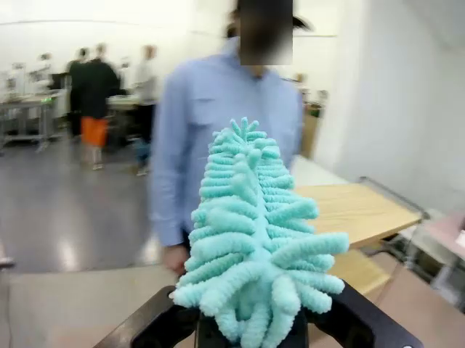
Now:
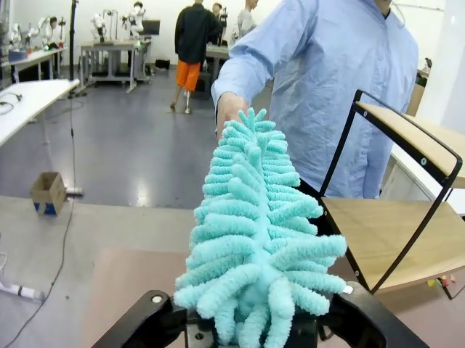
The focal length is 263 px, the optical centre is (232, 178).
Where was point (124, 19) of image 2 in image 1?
[31, 73]
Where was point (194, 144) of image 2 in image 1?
[109, 199]
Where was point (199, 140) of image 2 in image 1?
[113, 194]
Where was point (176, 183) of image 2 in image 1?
[99, 242]
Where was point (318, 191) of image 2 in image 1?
hidden
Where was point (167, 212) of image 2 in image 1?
[95, 273]
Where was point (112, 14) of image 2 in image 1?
[21, 67]
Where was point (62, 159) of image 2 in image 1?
out of view
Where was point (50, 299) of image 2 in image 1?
out of view
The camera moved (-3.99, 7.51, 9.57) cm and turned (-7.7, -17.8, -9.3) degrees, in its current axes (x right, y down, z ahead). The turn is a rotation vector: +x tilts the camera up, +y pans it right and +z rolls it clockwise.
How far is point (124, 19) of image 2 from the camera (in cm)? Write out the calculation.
In image 1: (31, 73)
Lens distortion: too large to triangulate
Estimated depth ≈ 427.0 cm
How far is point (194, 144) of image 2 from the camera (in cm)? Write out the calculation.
In image 1: (109, 199)
Lens distortion: too large to triangulate
Estimated depth ≈ 288.8 cm
